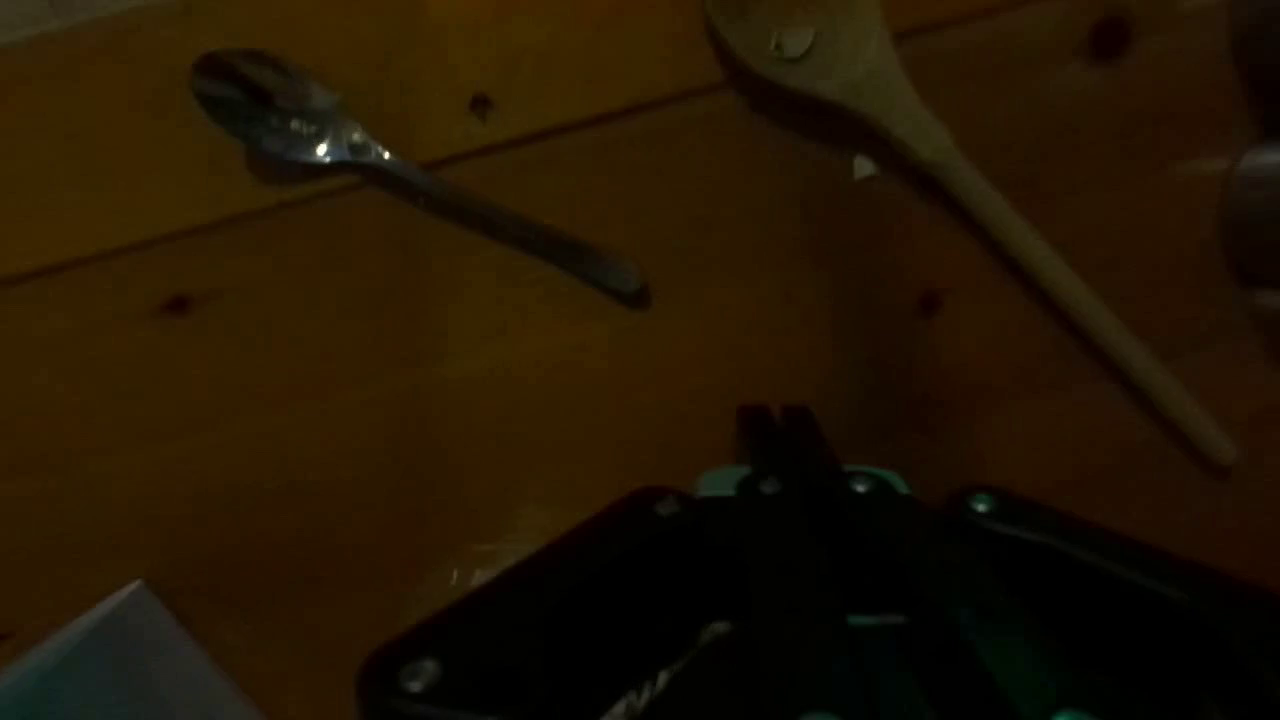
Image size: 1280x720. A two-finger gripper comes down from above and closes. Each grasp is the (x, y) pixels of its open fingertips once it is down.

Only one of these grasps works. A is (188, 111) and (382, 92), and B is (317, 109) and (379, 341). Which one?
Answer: A

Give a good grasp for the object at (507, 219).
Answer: [[275, 221], [359, 35]]

